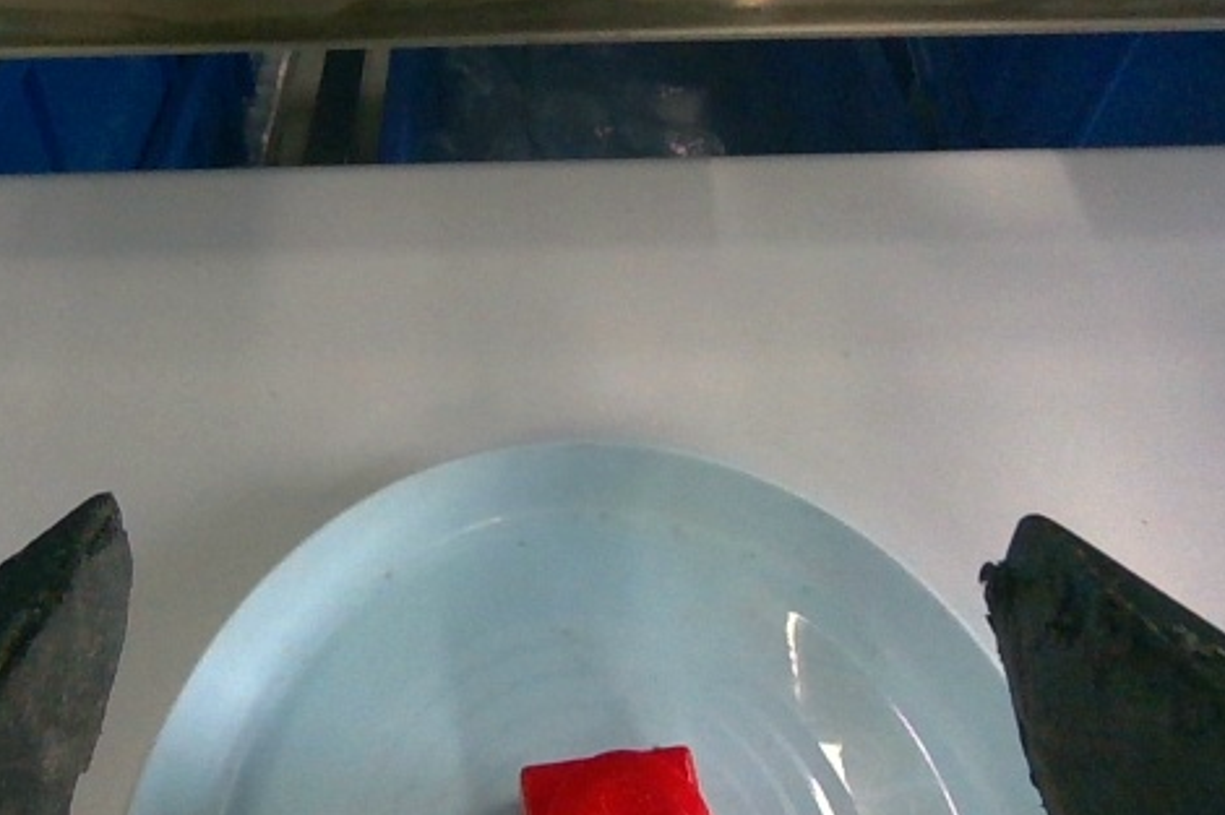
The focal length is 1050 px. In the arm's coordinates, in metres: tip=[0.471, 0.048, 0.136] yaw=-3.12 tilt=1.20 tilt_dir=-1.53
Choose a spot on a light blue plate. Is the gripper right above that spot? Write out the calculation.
Light blue plate: at (519, 605)
Where the gripper would land: (553, 789)
Error right in the picture: about -0.006 m
Error up in the picture: about 0.050 m
Picture right, in the arm's axes = (cos(yaw), sin(yaw)) = (cos(-3.12), sin(-3.12)) = (-1.000, -0.022)
Picture up, in the arm's axes = (-sin(yaw), cos(yaw)) = (0.022, -1.000)
Move = error right * picture right + error up * picture up = -0.006 * (-1.000, -0.022) + 0.050 * (0.022, -1.000) = (0.007, -0.050) m
Goal = tip + move = (0.471, 0.048) + (0.007, -0.050) = (0.478, -0.002) m
Distance to move = sqrt(0.007^2 + (-0.050)^2) = 0.050 m
Lined up (within 0.02 m)? 0.050 >= 0.02, so no
